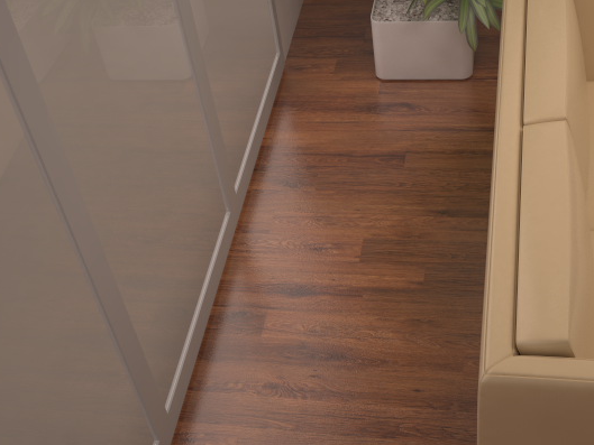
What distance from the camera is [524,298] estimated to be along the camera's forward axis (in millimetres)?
2411

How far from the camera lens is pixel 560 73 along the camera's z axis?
2.97 metres

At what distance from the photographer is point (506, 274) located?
2.50 meters

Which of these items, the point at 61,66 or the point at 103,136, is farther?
the point at 103,136

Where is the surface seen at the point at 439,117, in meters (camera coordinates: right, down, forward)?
(0.60, -0.44, 4.20)

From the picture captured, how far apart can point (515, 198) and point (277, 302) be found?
117 cm

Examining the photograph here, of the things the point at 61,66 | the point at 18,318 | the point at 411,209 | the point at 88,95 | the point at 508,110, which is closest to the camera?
the point at 18,318

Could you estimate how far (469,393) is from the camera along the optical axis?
3210 mm

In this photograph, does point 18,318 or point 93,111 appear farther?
point 93,111

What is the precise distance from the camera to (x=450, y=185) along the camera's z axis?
390 cm

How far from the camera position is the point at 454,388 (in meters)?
3.23

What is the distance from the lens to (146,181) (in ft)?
9.60

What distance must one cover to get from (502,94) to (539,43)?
9.6 inches

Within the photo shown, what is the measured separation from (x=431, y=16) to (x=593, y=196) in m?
1.35

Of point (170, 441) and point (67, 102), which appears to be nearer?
point (67, 102)

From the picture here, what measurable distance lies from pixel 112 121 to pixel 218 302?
1.13 m

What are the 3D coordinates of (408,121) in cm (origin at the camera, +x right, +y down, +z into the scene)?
(47, -43, 421)

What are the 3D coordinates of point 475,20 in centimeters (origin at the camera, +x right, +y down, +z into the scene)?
(79, -90, 444)

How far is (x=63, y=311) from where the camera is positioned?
2.41 metres

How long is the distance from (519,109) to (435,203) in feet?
3.10

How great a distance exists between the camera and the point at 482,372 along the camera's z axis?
2.31m

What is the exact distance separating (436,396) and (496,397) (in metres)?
0.90

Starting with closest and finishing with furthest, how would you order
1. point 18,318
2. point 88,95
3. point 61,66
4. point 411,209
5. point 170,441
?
point 18,318 → point 61,66 → point 88,95 → point 170,441 → point 411,209
